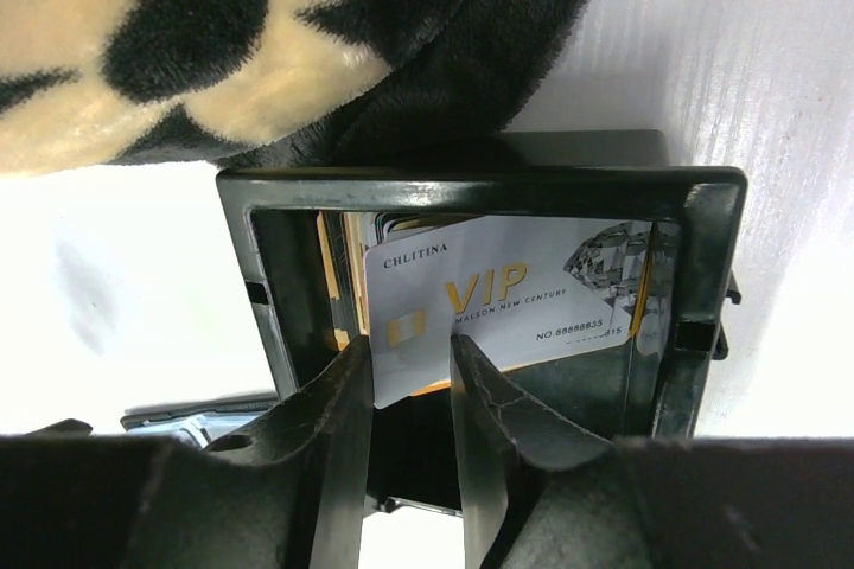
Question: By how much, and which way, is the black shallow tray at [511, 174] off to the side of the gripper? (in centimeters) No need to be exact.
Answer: Around 2 centimeters right.

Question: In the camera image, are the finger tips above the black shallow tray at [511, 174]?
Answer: No.

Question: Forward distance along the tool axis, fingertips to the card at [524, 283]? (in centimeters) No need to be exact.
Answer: 1 centimeter from the fingertips.

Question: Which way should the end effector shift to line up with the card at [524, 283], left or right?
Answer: Easy: right.

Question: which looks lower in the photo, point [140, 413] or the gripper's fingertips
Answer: Point [140, 413] is lower in the photo.

